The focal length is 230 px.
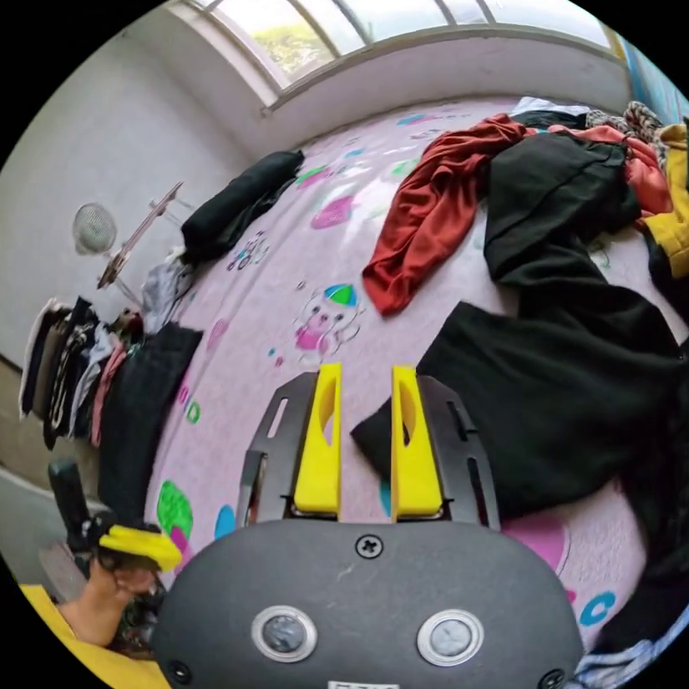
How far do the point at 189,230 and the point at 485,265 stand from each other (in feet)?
3.493

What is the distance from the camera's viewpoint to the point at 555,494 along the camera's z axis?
0.117m

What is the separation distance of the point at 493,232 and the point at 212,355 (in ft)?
1.990

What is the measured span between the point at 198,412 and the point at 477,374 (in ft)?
1.727

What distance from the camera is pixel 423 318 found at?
0.296 metres

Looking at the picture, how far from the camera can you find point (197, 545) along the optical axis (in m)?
0.295

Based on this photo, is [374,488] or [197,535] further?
[197,535]

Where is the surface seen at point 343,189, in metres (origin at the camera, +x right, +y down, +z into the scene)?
(-0.010, -0.462, 0.624)

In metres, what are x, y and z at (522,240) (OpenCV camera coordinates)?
(0.219, -0.136, 0.228)

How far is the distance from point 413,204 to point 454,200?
7.1 cm

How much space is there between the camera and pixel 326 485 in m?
0.061

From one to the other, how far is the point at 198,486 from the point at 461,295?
561 mm

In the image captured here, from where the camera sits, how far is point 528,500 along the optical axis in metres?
0.132

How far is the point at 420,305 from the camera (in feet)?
1.008

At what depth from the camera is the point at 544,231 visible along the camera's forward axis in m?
0.211

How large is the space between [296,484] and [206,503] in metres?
0.435

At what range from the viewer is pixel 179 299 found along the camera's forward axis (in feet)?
3.063

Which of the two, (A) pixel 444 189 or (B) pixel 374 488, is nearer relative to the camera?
(B) pixel 374 488

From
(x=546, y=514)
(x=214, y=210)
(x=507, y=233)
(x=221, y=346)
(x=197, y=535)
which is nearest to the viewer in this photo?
(x=546, y=514)

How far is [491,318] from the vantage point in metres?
0.237

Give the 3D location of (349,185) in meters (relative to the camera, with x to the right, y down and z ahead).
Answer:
(0.007, -0.478, 0.624)

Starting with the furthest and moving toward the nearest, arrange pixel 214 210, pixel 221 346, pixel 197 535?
pixel 214 210 > pixel 221 346 > pixel 197 535

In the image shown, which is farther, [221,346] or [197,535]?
[221,346]
